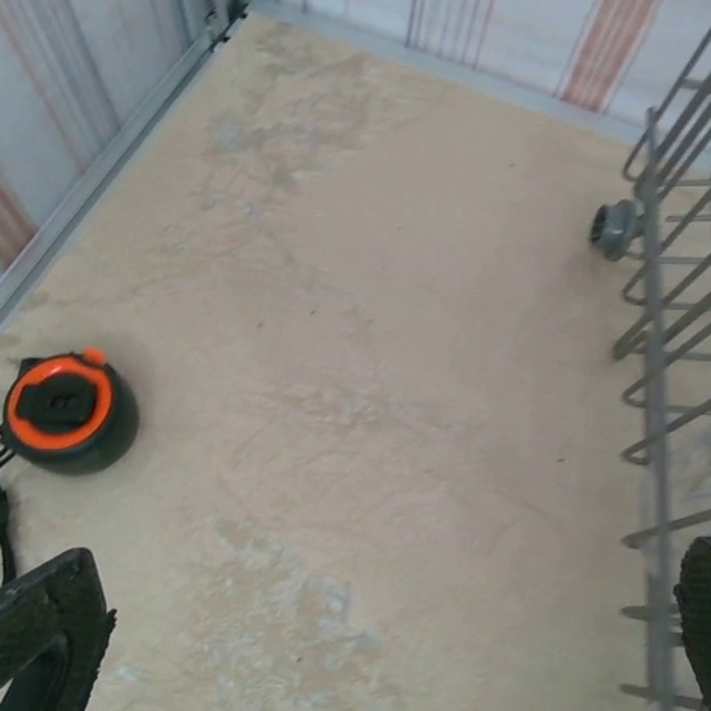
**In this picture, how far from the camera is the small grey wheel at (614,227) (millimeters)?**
343 millimeters

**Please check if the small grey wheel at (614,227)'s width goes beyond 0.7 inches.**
yes

